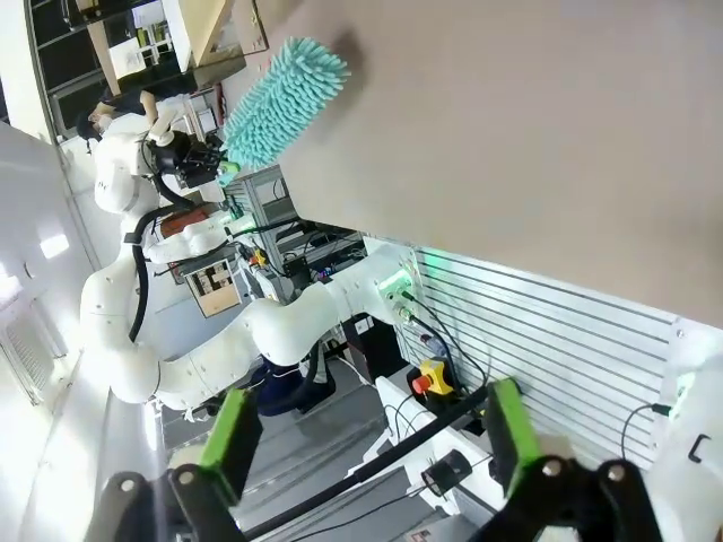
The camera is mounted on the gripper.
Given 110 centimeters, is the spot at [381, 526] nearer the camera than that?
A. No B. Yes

A

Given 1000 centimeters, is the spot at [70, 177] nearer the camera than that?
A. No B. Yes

B

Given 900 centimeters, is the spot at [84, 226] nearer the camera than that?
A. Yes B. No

A

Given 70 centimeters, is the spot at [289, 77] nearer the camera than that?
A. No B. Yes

B

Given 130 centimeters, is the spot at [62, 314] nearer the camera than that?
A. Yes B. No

B

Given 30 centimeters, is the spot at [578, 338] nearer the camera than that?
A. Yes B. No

B

